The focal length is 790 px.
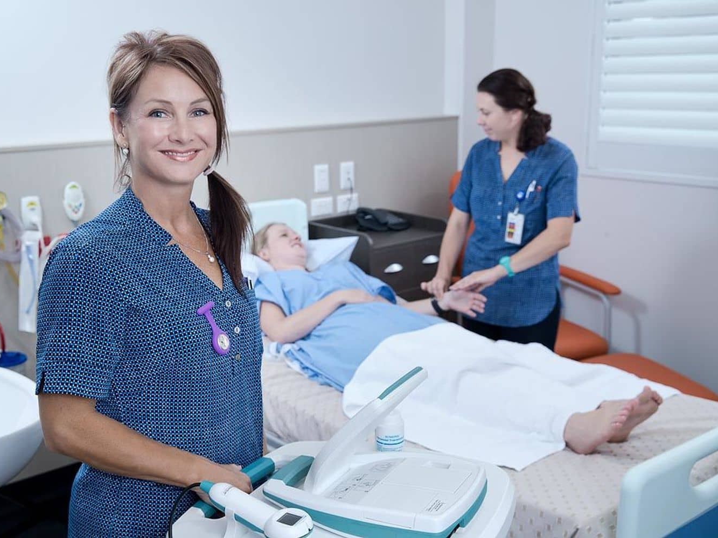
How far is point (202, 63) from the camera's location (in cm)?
126

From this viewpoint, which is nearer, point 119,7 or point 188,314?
point 188,314

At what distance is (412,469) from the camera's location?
1.18m

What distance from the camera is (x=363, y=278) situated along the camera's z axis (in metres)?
2.95

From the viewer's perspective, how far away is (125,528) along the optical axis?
1.24 metres

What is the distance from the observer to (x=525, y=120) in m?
2.79

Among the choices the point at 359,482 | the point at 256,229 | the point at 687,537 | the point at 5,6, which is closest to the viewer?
the point at 359,482

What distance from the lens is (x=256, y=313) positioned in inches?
54.9

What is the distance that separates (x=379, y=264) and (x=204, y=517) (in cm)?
219

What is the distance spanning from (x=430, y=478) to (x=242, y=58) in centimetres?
251

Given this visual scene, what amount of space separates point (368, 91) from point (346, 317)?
153 cm

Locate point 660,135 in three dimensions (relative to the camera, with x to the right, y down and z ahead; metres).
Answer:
(1.29, -0.57, 3.41)

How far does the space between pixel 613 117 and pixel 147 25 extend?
2.05m

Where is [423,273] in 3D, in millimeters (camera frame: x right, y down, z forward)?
(285, 18, 3494)

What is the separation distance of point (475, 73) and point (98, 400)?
3.22 metres

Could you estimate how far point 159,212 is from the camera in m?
1.28

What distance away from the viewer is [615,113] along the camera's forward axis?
3569 millimetres

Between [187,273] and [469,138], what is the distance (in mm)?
3043

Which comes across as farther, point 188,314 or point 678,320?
point 678,320

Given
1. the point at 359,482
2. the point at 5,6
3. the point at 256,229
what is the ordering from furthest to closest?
the point at 256,229
the point at 5,6
the point at 359,482

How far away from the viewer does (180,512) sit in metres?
1.25

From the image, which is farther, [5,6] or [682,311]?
[682,311]

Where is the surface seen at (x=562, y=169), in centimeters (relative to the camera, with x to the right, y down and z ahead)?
(70, -34, 274)
